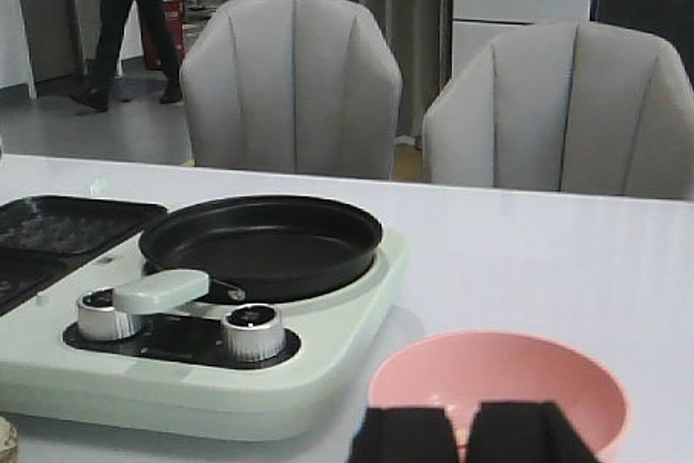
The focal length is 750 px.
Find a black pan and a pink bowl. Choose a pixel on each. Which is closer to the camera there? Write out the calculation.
Black pan: at (281, 249), depth ≈ 56.1 cm
Pink bowl: at (457, 371), depth ≈ 43.0 cm
Depths: 43.0 < 56.1
Answer: pink bowl
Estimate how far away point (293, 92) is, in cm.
180.3
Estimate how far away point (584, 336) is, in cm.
57.3
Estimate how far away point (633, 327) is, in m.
0.589
